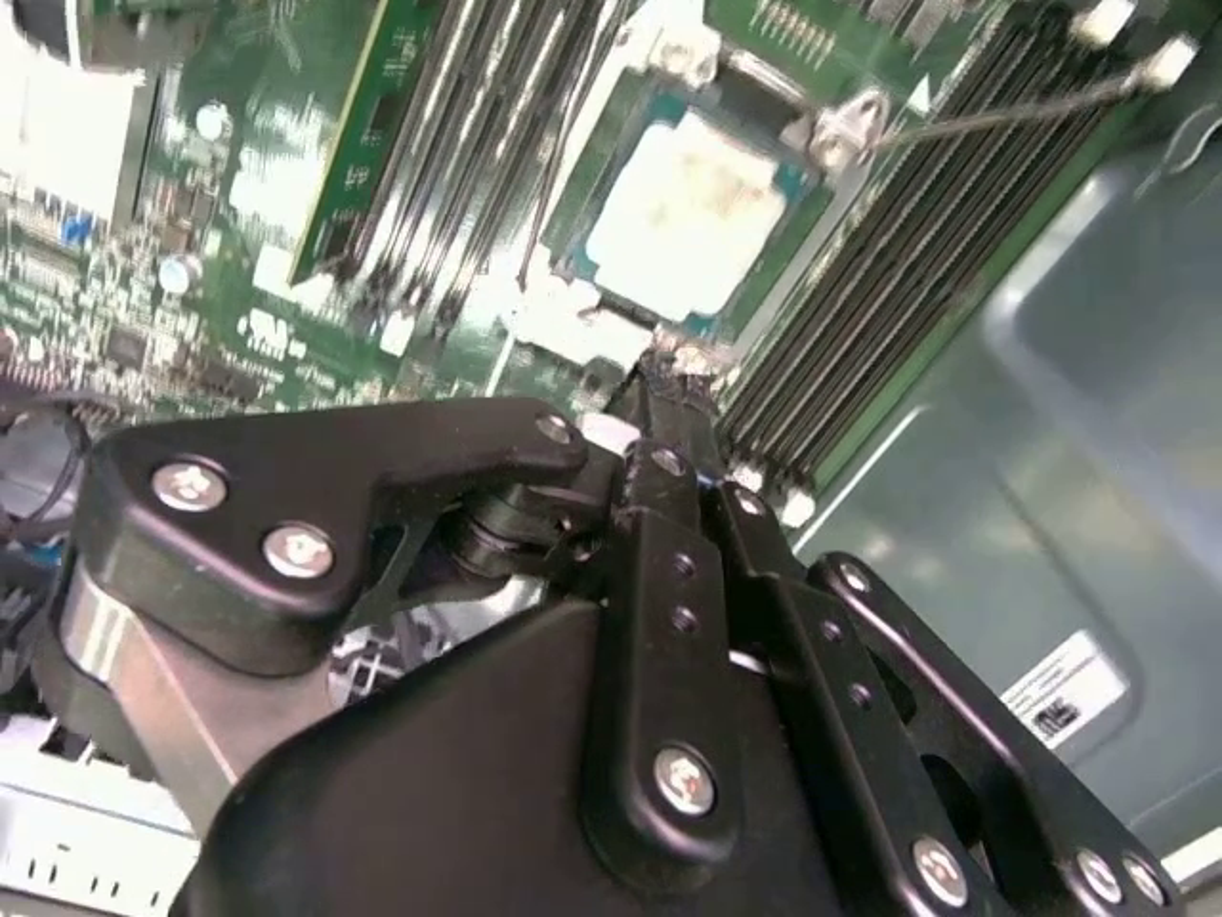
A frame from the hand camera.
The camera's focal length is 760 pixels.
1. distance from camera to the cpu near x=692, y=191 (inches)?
7.8 in
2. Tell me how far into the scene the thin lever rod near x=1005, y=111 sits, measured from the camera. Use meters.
0.192 m
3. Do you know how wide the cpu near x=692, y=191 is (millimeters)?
43 mm
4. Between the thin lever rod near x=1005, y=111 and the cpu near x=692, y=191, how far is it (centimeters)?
8.2 cm
